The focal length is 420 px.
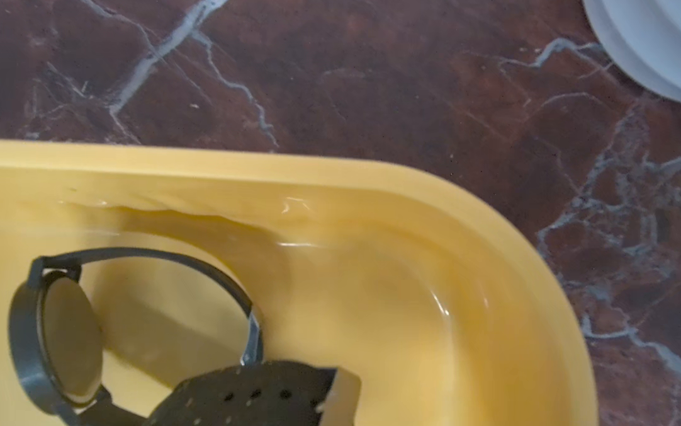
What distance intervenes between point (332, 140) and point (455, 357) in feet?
0.275

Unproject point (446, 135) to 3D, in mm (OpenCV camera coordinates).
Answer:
(39, -26, 156)

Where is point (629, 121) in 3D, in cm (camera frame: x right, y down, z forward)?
(10.5, -3.1, 15.3)

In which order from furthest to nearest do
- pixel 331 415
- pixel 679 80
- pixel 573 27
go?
pixel 573 27, pixel 679 80, pixel 331 415

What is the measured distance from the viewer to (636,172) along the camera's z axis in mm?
152

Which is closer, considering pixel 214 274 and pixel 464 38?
pixel 214 274

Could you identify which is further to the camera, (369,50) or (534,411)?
(369,50)

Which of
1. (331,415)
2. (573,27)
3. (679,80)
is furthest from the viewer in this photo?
(573,27)

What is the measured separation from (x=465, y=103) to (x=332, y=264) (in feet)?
0.241

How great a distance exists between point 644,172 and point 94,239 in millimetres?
199

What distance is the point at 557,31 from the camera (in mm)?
156

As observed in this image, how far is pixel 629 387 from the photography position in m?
0.148

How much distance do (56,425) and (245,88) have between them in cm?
13.2

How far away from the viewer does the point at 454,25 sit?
15.9cm

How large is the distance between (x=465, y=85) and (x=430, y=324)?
8.2 centimetres

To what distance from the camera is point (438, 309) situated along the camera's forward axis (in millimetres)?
146

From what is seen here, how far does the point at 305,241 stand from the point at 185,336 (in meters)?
0.053

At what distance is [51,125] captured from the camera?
0.539 ft

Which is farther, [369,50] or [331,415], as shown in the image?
[369,50]

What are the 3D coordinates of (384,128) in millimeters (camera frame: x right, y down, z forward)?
(16, -29, 158)

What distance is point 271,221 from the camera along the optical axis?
0.141m

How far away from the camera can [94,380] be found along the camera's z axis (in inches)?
5.21

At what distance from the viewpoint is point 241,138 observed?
0.160m
